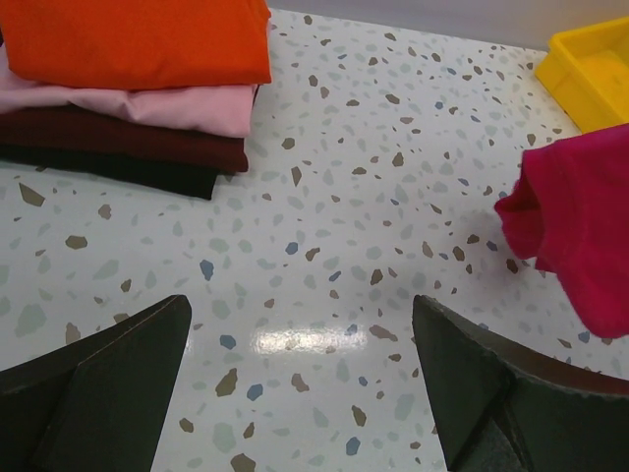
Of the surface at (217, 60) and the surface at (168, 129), the surface at (168, 129) is lower.
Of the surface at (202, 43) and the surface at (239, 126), the surface at (239, 126) is lower.
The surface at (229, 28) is 10.8 centimeters above the table.
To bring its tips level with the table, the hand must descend 22.7 centimeters.
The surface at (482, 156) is 0.0 centimeters above the table.
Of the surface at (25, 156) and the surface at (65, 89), the surface at (65, 89) is higher.
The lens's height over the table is 37.0 centimeters.
